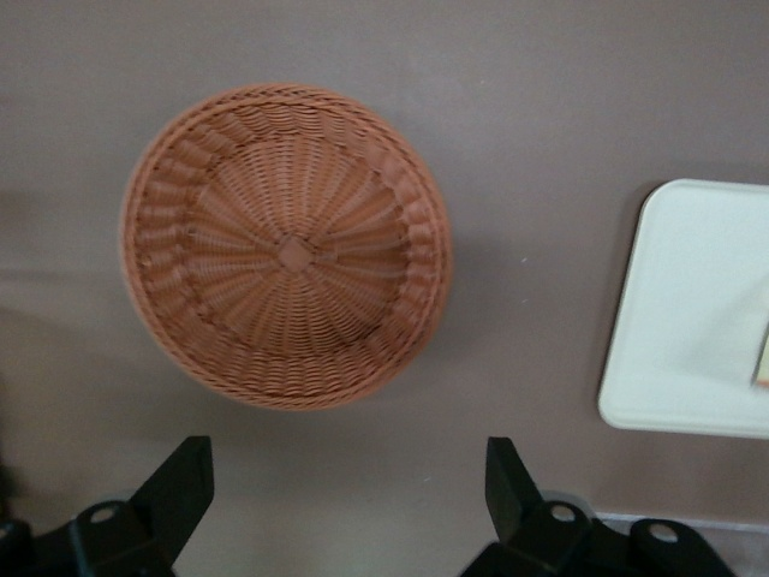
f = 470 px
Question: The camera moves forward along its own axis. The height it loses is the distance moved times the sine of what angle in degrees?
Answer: 75

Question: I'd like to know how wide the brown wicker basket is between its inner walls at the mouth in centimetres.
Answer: 27.3

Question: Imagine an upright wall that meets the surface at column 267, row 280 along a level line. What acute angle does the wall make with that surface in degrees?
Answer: 86

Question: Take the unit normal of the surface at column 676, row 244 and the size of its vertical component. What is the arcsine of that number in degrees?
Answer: 90

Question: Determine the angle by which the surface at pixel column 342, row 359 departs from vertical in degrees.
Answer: 29

